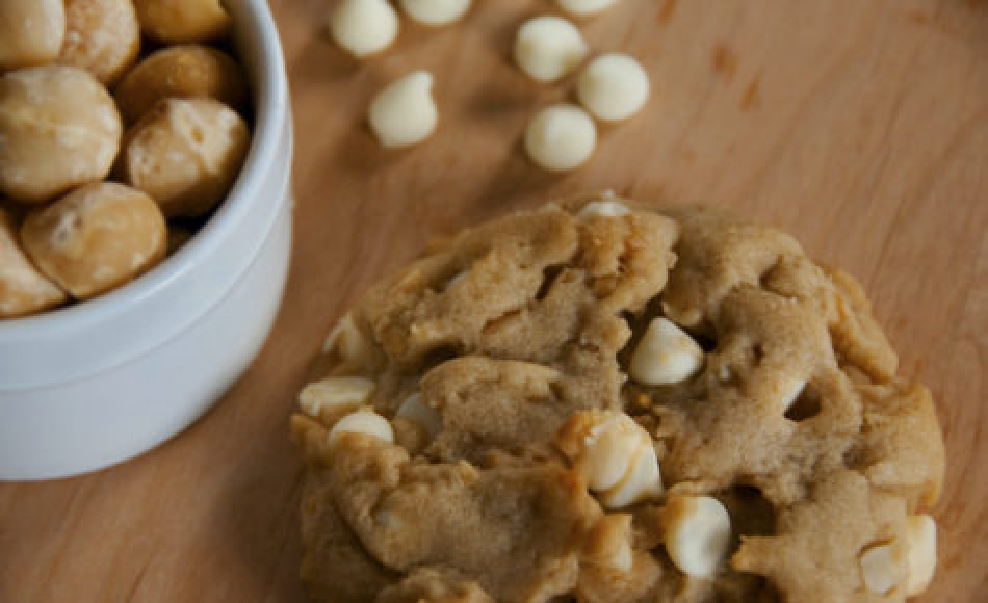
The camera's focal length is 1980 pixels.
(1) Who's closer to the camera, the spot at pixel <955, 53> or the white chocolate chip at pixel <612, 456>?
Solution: white chocolate chip at pixel <612, 456>
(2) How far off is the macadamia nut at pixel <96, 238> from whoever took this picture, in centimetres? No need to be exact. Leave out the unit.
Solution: 24
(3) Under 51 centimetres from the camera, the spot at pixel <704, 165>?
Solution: Yes.
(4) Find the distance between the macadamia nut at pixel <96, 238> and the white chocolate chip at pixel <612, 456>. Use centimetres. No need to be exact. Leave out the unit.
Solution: 7
